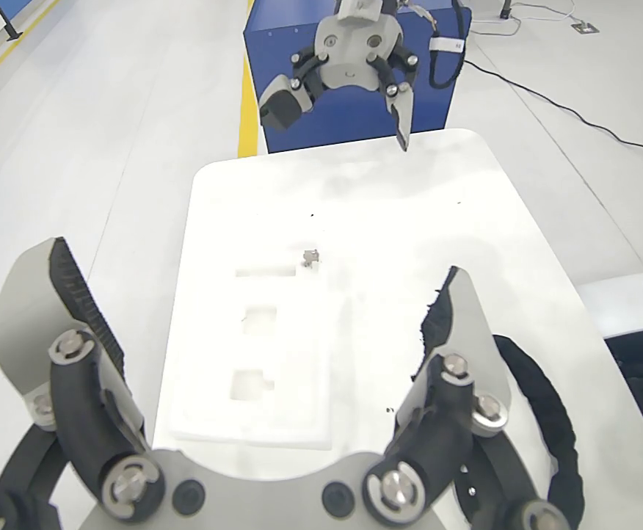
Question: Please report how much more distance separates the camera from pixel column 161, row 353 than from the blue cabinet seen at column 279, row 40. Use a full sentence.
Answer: The range offset of pixel column 161, row 353 beyond the blue cabinet seen at column 279, row 40 is 19.2 inches.

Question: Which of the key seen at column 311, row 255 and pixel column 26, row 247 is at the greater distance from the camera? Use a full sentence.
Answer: Comparing the key seen at column 311, row 255 with pixel column 26, row 247, the object at greater depth is pixel column 26, row 247.

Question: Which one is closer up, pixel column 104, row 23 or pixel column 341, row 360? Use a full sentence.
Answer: Of pixel column 104, row 23 and pixel column 341, row 360, the lower depth value goes to pixel column 341, row 360.

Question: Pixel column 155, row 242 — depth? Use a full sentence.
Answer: Pixel column 155, row 242 appears at a camera distance of 54.8 inches.

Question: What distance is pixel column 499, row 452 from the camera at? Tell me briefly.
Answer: The depth of pixel column 499, row 452 is 3.3 inches.

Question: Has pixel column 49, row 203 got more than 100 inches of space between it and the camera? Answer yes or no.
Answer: no

